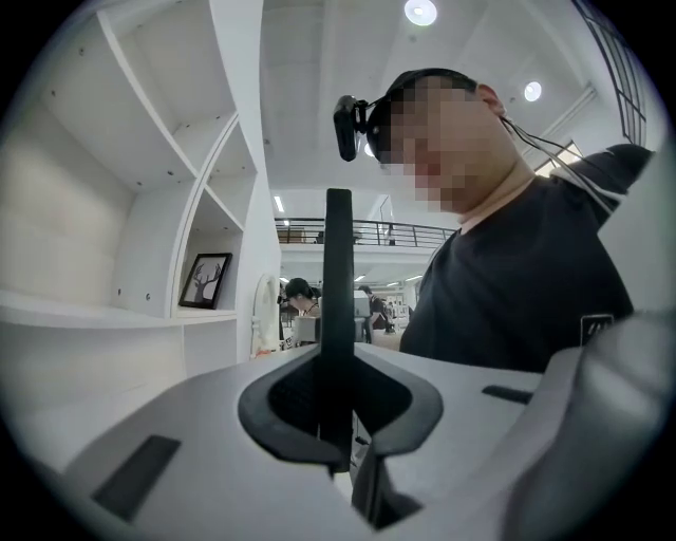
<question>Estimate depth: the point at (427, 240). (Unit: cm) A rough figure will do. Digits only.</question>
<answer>568</answer>
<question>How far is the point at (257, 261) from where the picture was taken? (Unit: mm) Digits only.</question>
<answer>1362</answer>
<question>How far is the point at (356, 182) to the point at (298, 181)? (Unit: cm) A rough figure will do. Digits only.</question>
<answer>183</answer>
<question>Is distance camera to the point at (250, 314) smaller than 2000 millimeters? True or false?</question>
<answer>true</answer>
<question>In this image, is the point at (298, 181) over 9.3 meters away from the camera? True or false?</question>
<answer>false</answer>
